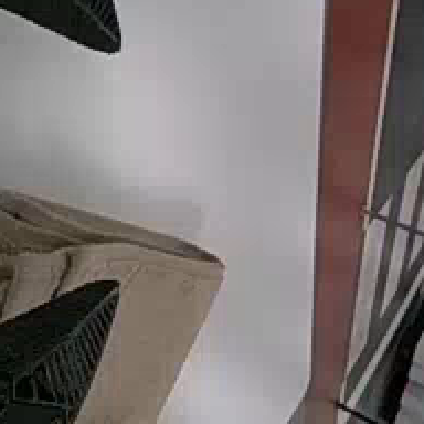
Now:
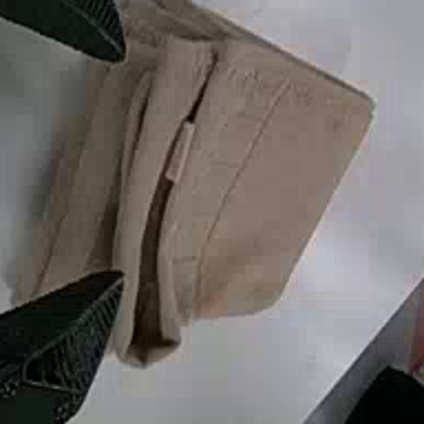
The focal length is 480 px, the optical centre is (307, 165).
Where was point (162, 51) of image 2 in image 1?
[18, 265]
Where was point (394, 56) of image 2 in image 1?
[246, 213]
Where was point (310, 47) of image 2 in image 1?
[165, 218]
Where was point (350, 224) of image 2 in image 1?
[214, 369]
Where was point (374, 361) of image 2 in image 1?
out of view
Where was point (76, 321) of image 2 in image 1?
on the gripper
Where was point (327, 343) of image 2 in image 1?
out of view
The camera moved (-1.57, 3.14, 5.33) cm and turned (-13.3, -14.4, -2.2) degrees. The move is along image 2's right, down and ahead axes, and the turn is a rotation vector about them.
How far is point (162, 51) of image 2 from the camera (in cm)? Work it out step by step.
Match in image 1: (18, 265)
Lens distortion: small
Without the rotation = (18, 265) rotated by (13.3, 14.4, 2.2) degrees = (166, 140)
Parallax in y = 140 - 51 = 89 px
Pixels from centre = 140 - 165 = -25 px
Depth = (focal length * move down - pixels from centre * move ahead) / parallax = (480 * 3.14 - (-25) * 5.33) / 89 = (1507.2 - (-133.25)) / 89 = 1640.45 / 89 = 18.4 cm
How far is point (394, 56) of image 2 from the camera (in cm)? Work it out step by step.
Match in image 1: (246, 213)
Lens distortion: small
Without the rotation = (246, 213) rotated by (13.3, 14.4, 2.2) degrees = (368, 100)
Parallax in y = 100 - 56 = 44 px
Pixels from centre = 100 - 165 = -65 px
Depth = (focal length * move down - pixels from centre * move ahead) / parallax = (480 * 3.14 - (-65) * 5.33) / 44 = (1507.2 - (-346.45)) / 44 = 1853.65 / 44 = 42.1 cm
